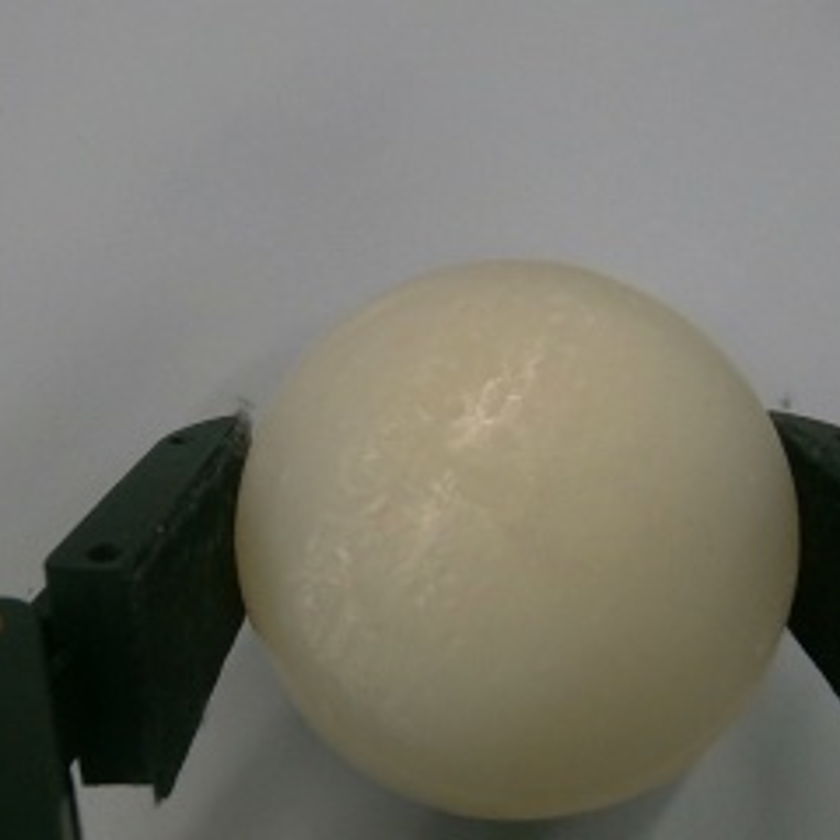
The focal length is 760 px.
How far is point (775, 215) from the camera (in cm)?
14.6
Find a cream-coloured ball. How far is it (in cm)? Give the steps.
Position in the image: (516, 519)
Endpoints: (321, 343), (712, 734)
Apparent span = sqrt((712 - 321)^2 + (734 - 343)^2) = 553 px
Actual span ≈ 5.9 cm
Distance = focal length * actual span / apparent span = 760 * 5.9 / 553 = 8.1 cm
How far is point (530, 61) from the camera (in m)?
0.161
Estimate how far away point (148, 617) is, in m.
0.068
